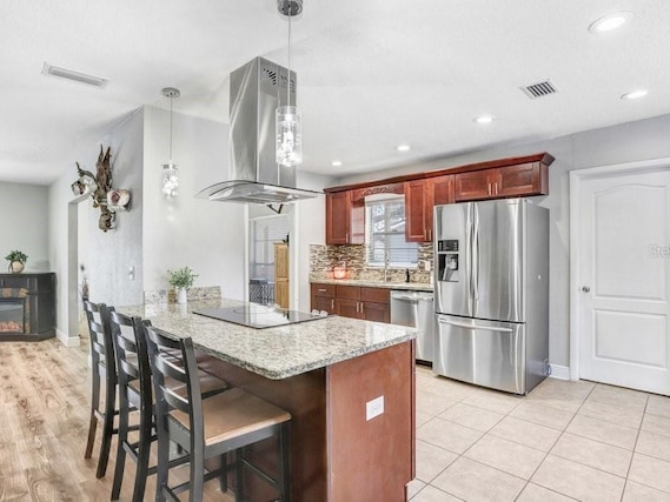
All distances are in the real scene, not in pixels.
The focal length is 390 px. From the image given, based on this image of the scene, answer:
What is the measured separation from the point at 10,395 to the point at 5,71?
2871mm

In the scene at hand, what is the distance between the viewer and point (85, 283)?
226 inches

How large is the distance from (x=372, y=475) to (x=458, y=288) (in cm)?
246

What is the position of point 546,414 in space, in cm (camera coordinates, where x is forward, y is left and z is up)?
(312, -171, -132)

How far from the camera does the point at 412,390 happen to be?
1.98 metres

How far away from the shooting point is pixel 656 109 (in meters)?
3.24

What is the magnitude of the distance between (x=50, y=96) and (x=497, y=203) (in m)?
3.84

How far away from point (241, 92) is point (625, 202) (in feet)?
11.7

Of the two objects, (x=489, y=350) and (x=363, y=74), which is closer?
(x=363, y=74)

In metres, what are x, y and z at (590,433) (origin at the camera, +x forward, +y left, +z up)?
(2.77, -1.84, -1.31)

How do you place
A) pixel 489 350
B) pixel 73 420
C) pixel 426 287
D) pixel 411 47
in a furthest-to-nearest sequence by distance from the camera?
pixel 426 287 → pixel 489 350 → pixel 73 420 → pixel 411 47

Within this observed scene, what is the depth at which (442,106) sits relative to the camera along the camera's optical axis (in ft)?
10.6

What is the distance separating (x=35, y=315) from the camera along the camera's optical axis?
19.8ft

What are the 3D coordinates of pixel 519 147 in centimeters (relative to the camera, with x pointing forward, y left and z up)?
(425, -204, 114)

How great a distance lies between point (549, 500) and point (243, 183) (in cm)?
245

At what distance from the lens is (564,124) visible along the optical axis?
3.60m

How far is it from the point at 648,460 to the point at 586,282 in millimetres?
1848

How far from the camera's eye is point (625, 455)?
2.46 meters

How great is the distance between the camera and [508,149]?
14.2 ft

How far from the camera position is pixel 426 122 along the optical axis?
3.63 metres

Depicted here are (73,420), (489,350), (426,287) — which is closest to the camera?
(73,420)

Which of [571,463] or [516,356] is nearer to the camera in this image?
[571,463]

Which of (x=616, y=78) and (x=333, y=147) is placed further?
(x=333, y=147)
